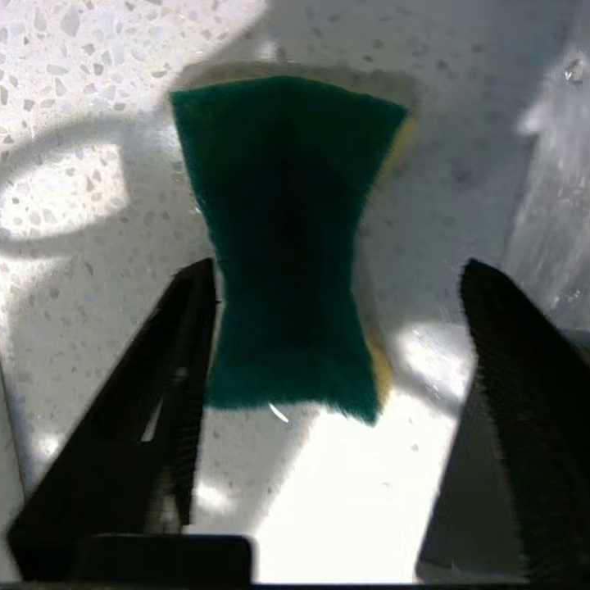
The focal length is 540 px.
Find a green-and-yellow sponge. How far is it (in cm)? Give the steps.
Location: (286, 238)
Edge pixels: (259, 407), (291, 76)
Apparent size = sqrt((291 - 259)^2 + (407 - 76)^2) = 333 px
Actual size: about 9.2 cm
Distance from the camera = focal length * actual size / apparent size = 540 * 9.2 / 333 = 14.9 cm
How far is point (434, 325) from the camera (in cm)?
16.3
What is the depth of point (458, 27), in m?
0.128
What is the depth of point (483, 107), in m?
0.135
